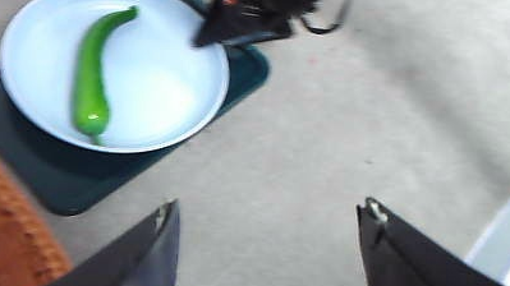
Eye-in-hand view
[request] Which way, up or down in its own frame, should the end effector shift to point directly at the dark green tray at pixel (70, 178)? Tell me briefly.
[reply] Shift down.
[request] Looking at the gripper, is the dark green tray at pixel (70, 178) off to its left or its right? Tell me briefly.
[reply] Easy: left.
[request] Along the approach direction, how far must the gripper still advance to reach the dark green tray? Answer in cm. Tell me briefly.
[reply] Looks like 31.0 centimeters.
